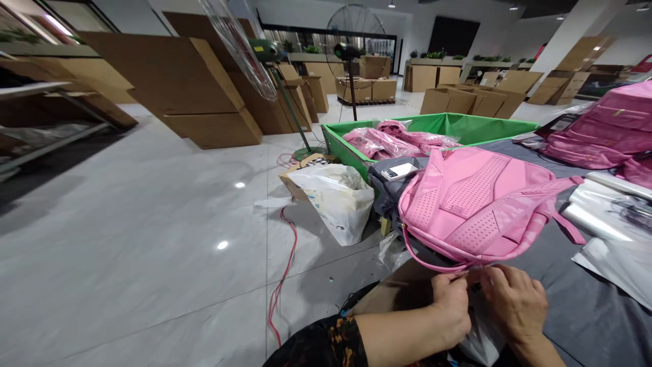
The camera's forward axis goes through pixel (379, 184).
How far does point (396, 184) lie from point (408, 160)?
0.700 feet

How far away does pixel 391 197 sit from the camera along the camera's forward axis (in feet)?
1.890

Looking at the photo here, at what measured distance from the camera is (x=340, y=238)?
101.2 centimetres

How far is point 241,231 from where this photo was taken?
1177 millimetres

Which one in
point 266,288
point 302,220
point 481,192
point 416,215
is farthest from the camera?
point 302,220

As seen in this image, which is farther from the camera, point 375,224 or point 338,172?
point 375,224

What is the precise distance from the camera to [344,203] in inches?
33.08

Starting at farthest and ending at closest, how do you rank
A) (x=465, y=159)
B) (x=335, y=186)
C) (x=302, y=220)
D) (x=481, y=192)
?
(x=302, y=220) > (x=335, y=186) > (x=465, y=159) > (x=481, y=192)

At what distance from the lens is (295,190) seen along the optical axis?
4.381 ft

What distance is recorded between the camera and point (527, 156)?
2.702ft

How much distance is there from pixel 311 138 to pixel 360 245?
5.791 feet

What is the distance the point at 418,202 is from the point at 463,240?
13.6 centimetres

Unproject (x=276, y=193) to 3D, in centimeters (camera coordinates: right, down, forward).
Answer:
(-95.1, 11.4, 147.9)

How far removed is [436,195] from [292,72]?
5027 millimetres

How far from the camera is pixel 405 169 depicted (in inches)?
25.27

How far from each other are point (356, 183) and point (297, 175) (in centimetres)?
31.2

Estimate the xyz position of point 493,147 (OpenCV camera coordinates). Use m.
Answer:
(0.651, -0.280, 0.910)

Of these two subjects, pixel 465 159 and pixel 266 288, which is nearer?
pixel 465 159

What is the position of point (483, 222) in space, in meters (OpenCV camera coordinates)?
(0.219, 0.106, 0.336)

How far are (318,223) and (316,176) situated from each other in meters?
0.649

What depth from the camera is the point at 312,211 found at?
4.380 ft

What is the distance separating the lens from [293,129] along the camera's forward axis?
2522 millimetres

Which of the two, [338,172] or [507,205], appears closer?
[507,205]
